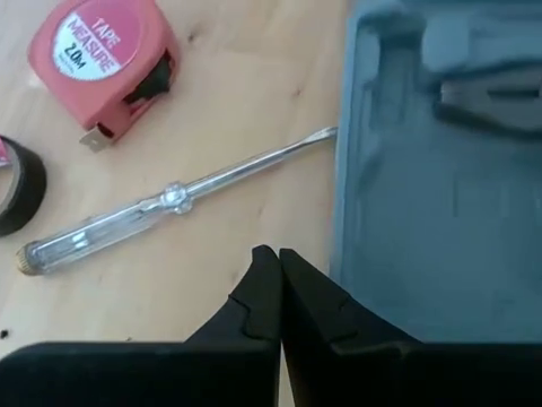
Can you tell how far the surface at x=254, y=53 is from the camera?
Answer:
That's 15.9 centimeters.
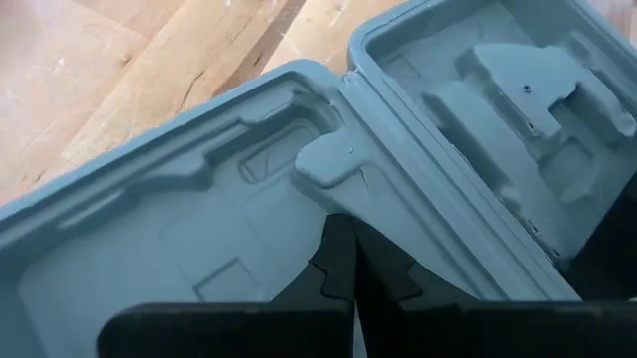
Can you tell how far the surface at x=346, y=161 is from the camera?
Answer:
That's 10.5 centimeters.
